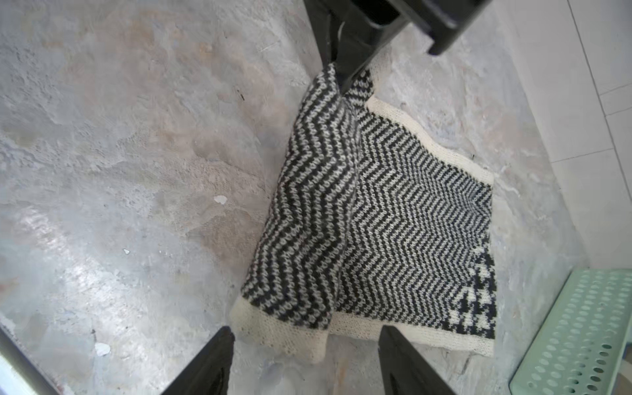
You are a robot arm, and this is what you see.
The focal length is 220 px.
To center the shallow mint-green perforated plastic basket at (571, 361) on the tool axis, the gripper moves 35.1 centimeters to the right and 22.3 centimeters down.
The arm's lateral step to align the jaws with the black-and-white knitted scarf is 6.0 centimeters to the right.
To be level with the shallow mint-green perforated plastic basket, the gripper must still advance 11.7 centimeters.
